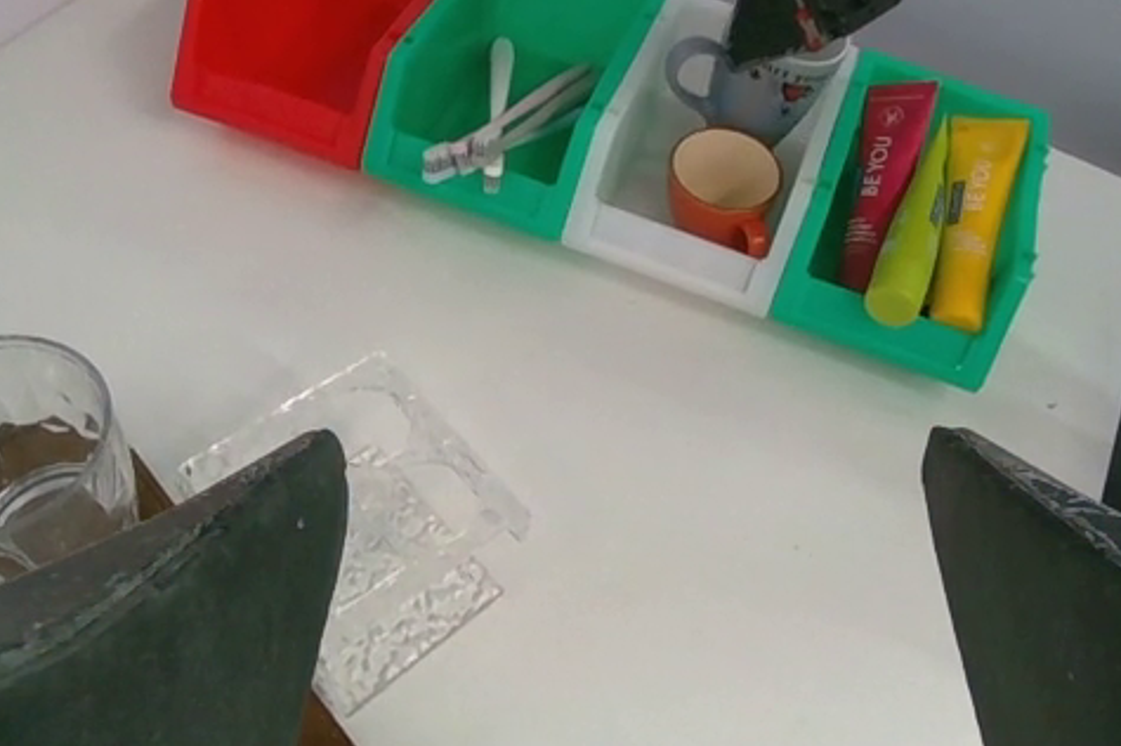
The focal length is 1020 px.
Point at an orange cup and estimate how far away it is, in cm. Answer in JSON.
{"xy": [720, 161], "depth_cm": 57.5}
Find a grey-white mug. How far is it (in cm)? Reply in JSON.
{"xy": [756, 100], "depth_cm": 57.9}
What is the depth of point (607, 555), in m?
0.49
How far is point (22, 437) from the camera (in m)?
0.41
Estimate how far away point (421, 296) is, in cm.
55.8
